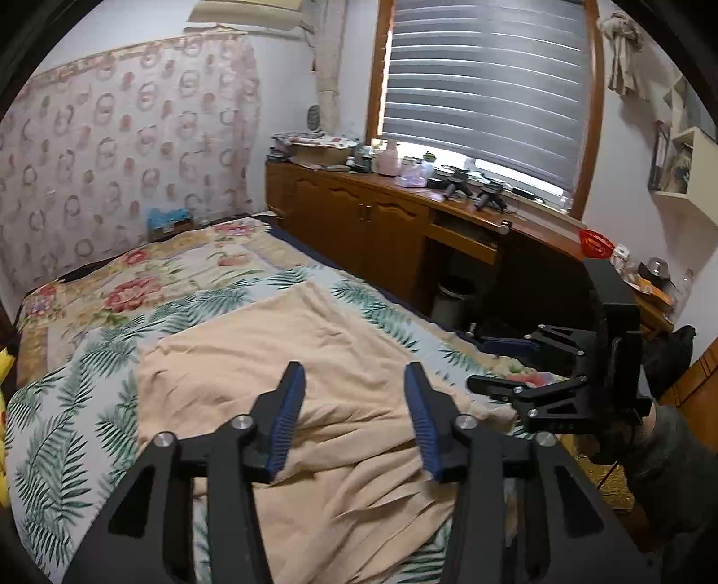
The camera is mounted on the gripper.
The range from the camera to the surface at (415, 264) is 1.42 m.
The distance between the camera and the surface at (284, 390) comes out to 0.09 m.
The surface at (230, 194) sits 1.88 m from the camera.
